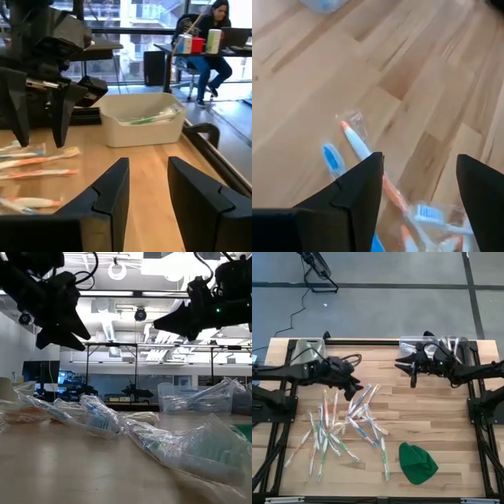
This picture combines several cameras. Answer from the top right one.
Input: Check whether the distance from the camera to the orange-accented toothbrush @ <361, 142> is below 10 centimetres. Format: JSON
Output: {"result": false}
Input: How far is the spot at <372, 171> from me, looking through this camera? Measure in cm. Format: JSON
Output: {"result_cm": 8.5}
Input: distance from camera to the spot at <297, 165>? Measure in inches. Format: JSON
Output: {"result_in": 9.0}
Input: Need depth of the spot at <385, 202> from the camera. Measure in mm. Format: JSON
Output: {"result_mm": 235}
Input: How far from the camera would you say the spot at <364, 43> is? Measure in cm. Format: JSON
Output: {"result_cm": 32.0}
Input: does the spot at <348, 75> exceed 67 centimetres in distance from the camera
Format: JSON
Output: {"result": false}
